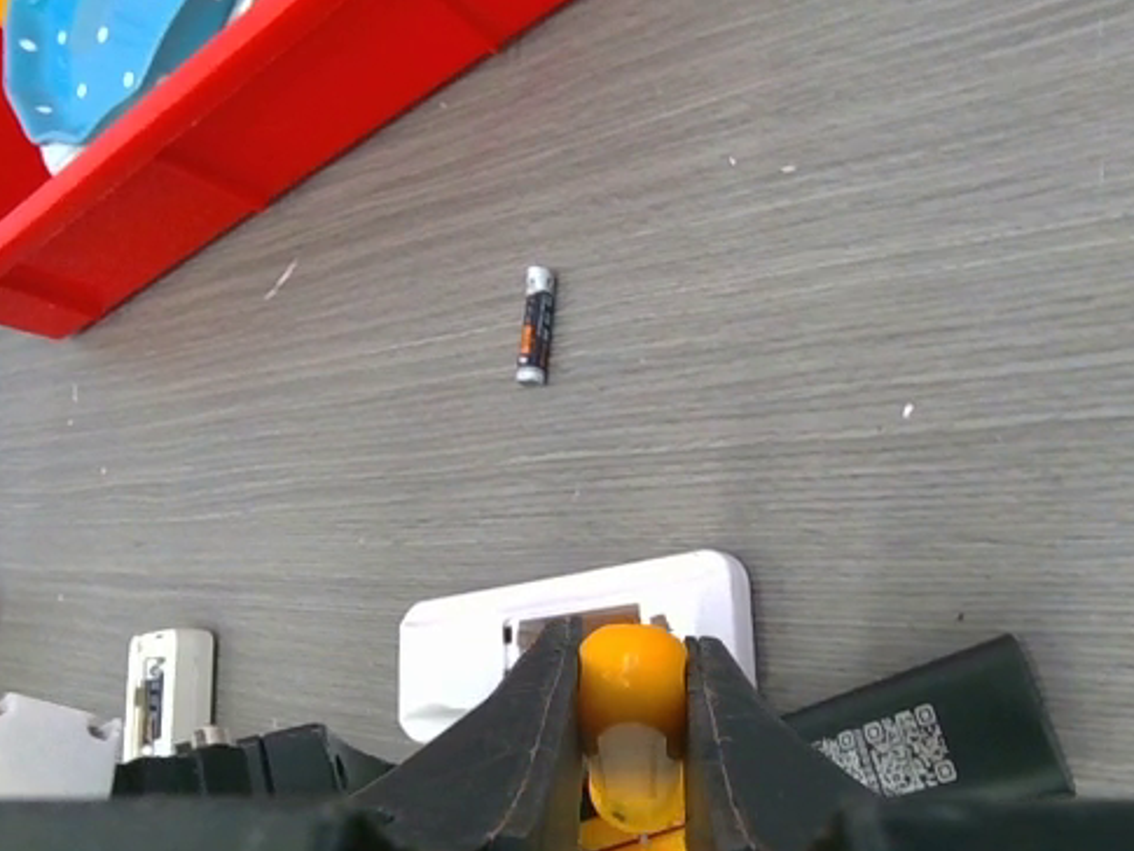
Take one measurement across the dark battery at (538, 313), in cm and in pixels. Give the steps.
Actual size ≈ 4.3 cm
Edges: (531, 385), (543, 266)
Size in the image = √((543 − 531)² + (385 − 266)²) = 120 px
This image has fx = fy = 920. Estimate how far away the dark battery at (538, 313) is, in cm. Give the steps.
Distance = focal length × actual size / size in the image = 920 × 4.3 / 120 = 33.0 cm
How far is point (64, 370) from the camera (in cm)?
52.7
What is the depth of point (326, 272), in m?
0.405
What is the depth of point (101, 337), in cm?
50.8
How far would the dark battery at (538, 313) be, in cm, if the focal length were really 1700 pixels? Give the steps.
Distance = focal length × actual size / size in the image = 1700 × 4.3 / 120 = 60.9 cm
